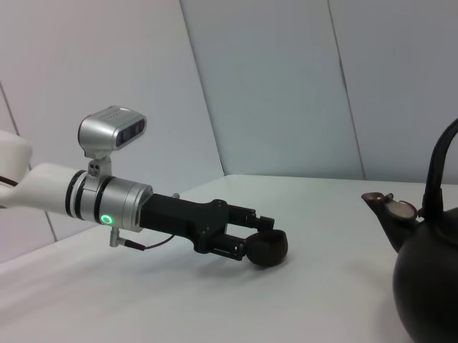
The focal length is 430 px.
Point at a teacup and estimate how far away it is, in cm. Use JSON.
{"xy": [269, 246], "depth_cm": 47.0}
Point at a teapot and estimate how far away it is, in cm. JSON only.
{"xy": [429, 293], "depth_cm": 25.4}
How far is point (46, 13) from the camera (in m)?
0.789
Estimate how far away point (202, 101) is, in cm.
99.8
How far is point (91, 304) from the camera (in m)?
0.503
